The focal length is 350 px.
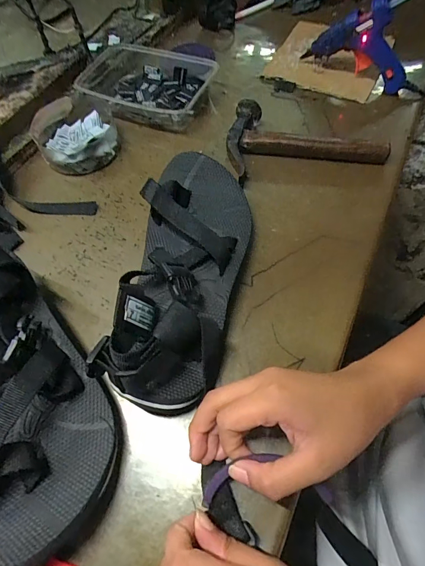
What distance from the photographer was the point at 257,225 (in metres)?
0.367

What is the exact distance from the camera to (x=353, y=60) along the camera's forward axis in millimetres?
487

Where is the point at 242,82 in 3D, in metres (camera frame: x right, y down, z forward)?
(0.045, -0.299, 0.515)

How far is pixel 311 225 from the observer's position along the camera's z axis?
1.210ft

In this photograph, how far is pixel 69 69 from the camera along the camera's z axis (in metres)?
0.478

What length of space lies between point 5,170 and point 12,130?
5.7 cm

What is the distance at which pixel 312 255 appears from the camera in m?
0.355

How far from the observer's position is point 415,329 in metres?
0.299

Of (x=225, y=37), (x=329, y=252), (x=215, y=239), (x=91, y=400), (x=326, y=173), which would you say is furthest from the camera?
(x=225, y=37)

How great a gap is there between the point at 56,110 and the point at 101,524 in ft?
1.486

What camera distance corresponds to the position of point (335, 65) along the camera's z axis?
1.645 ft

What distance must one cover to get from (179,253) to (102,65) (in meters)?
0.375

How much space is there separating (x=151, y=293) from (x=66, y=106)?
1.021ft

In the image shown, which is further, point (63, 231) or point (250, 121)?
point (250, 121)

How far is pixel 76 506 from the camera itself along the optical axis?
22.1 cm

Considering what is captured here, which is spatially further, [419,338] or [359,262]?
[359,262]

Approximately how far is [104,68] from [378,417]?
567 mm

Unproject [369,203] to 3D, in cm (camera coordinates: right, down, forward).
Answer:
(17.2, -8.7, 37.9)

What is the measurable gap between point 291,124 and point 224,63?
17.5cm

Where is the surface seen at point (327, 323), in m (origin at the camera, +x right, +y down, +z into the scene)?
(0.105, 0.037, 0.317)

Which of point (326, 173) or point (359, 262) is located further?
point (326, 173)

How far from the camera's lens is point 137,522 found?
246 millimetres

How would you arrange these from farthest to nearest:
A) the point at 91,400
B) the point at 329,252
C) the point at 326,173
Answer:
the point at 326,173 > the point at 329,252 > the point at 91,400
